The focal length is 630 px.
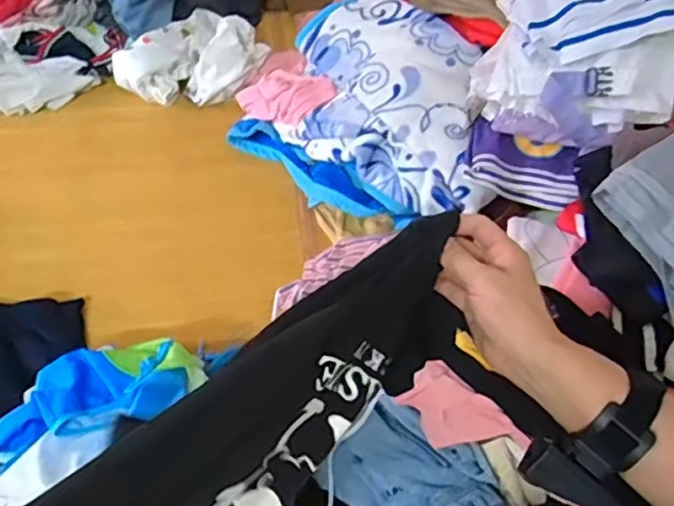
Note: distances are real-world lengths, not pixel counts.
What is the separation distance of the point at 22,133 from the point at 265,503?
97.3 cm

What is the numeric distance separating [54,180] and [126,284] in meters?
0.28

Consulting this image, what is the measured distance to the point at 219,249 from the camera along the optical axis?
3.415ft

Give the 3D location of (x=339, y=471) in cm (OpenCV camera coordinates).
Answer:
(0.3, 26.7, 78.3)

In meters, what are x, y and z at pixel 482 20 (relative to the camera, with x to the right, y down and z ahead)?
(0.234, -0.374, 1.007)

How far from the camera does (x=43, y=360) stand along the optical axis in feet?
2.86

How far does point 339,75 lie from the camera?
3.638 ft

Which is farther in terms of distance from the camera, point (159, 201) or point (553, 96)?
point (159, 201)

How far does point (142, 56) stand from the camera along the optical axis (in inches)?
48.09

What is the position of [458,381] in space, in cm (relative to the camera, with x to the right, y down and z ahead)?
(13.7, 14.4, 71.5)

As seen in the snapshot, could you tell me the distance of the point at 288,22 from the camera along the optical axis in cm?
144.6

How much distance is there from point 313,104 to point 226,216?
0.25 meters

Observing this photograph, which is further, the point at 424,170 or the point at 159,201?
the point at 159,201

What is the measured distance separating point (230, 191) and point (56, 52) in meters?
0.48

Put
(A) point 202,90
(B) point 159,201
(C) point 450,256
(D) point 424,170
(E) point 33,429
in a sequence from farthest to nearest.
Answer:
(A) point 202,90, (B) point 159,201, (D) point 424,170, (E) point 33,429, (C) point 450,256

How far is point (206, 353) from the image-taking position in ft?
3.00

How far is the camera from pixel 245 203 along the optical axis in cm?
110.1

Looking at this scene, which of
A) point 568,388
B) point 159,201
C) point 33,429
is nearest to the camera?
point 568,388

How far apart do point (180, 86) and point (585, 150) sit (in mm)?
781

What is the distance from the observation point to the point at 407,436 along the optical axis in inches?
28.59

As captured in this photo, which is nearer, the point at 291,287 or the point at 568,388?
the point at 568,388

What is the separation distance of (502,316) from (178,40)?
1.05 m

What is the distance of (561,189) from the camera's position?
2.956ft
